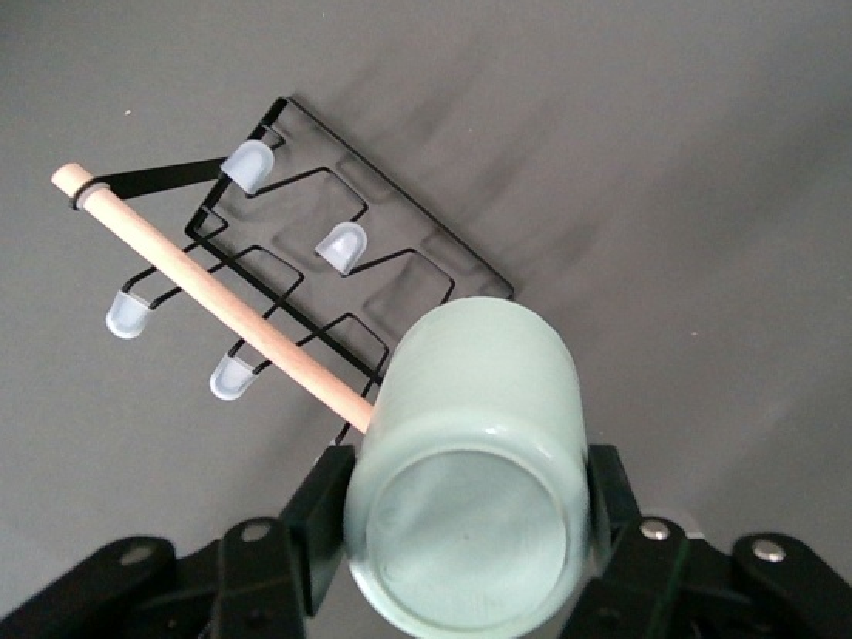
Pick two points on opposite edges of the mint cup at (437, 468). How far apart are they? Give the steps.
True size ≈ 5.0 cm
Opposite edges: (355, 468), (584, 468)
Apparent size = 584 - 355 = 229 px
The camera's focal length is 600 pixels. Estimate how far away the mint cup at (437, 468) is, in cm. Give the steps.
Distance = focal length · true size / apparent size = 600 · 5.0 / 229 = 13.1 cm
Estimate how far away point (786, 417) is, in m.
0.496
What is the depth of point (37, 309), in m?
0.468
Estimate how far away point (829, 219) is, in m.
0.458
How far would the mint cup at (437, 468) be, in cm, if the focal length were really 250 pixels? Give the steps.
Distance = focal length · true size / apparent size = 250 · 5.0 / 229 = 5.5 cm
